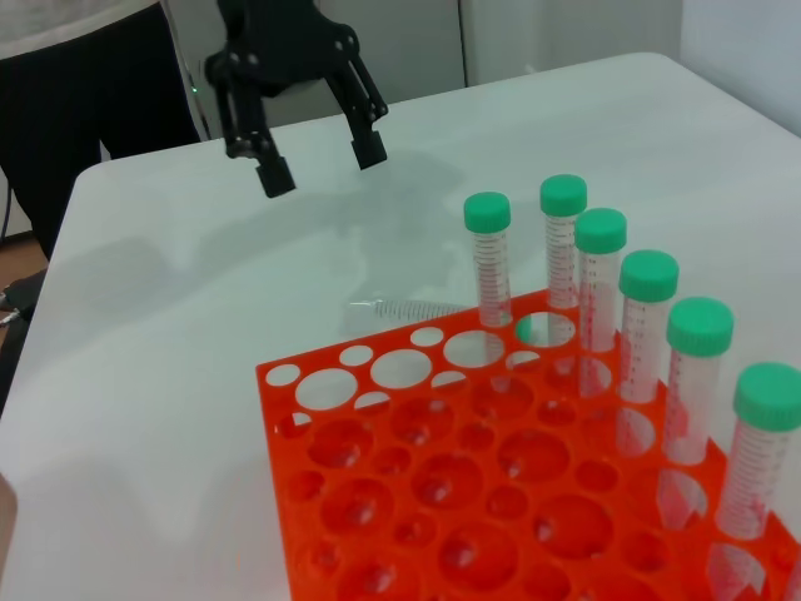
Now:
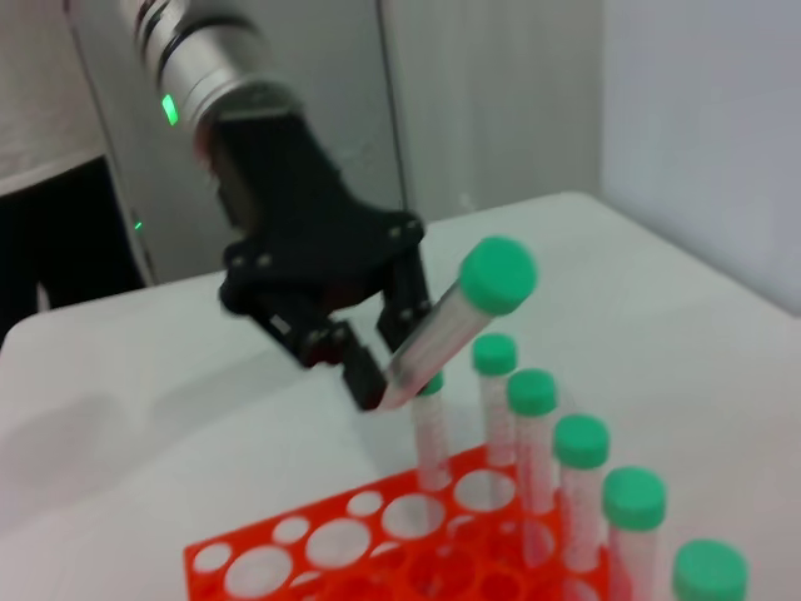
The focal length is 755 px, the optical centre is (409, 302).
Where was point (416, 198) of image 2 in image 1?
[476, 65]
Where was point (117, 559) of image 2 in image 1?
[192, 380]
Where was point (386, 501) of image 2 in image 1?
[447, 335]
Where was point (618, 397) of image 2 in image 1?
[682, 256]
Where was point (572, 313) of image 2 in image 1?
[639, 174]
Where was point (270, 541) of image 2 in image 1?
[337, 364]
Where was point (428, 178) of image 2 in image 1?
[491, 43]
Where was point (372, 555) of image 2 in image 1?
[433, 380]
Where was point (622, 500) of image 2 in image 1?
[687, 324]
